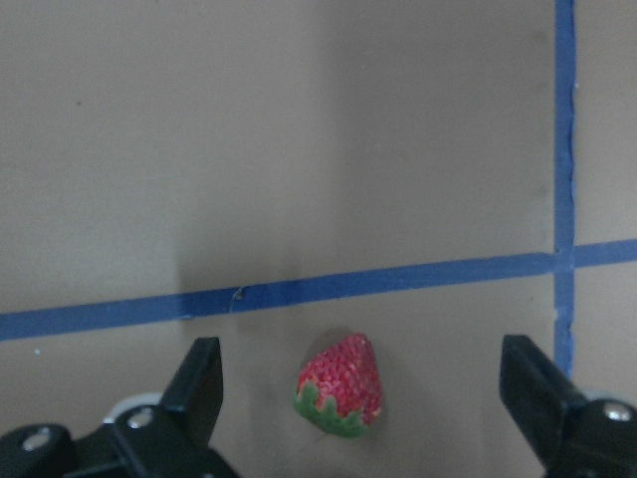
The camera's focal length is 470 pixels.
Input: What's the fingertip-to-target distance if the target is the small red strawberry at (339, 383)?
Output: approx. 1.4 cm
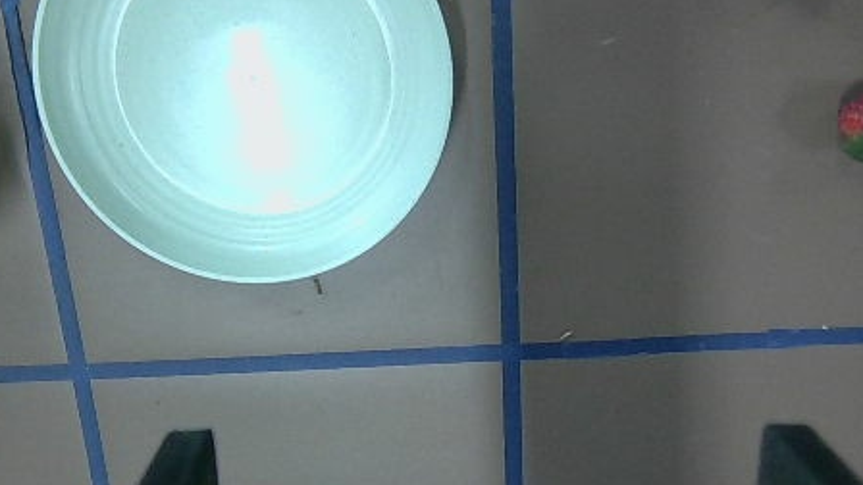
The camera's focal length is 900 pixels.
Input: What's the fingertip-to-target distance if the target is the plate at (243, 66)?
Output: approx. 31.6 cm
